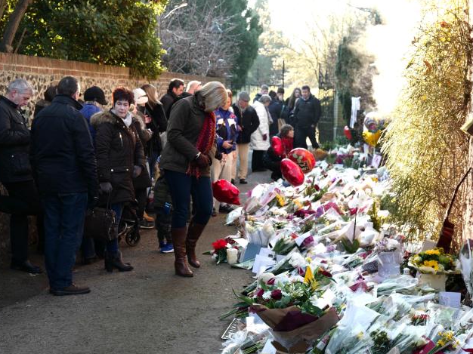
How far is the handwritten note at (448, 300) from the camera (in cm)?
591.4
